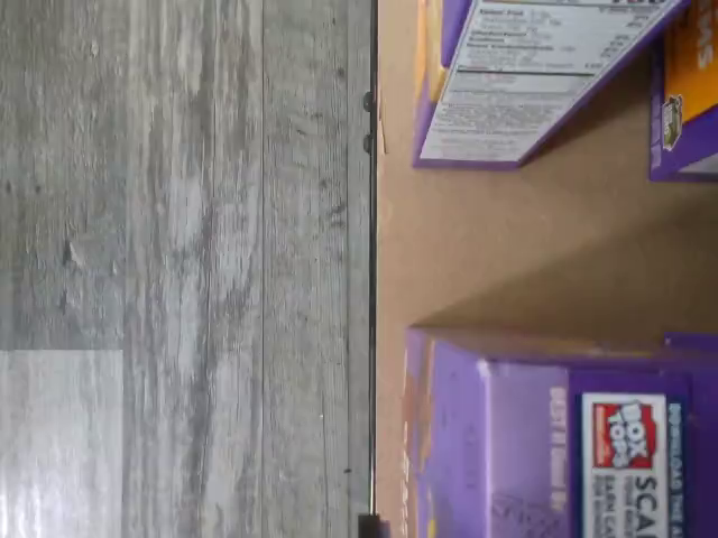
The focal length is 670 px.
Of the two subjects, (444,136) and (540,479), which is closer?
(540,479)

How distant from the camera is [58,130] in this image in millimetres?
377

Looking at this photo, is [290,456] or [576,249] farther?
[290,456]

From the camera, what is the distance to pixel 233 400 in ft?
1.22

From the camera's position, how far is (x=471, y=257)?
0.31 m

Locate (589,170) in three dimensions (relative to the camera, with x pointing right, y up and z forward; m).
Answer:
(0.099, 0.050, 0.306)

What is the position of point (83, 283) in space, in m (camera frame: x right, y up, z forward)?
(-0.156, -0.001, 0.373)

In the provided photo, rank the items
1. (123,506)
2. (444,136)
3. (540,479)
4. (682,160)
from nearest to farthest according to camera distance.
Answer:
(540,479)
(444,136)
(682,160)
(123,506)

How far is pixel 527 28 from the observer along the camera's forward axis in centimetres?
15.1

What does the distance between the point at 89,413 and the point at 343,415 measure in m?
0.14

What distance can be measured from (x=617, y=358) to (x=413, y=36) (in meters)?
0.23

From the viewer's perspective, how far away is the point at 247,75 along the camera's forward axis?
378mm

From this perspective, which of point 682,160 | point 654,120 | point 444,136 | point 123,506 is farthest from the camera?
point 123,506

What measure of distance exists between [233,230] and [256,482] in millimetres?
139

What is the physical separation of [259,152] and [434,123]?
16.8cm

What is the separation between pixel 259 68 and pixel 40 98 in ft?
0.40

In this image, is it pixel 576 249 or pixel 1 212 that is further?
pixel 1 212

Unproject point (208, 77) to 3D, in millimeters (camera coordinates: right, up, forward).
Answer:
(-89, 113, 378)

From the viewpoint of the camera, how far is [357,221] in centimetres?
37.5

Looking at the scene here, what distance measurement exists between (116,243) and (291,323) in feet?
0.35

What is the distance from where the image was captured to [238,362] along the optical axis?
372 mm

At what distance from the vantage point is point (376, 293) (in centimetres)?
31.3

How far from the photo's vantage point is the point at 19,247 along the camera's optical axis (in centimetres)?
37.4
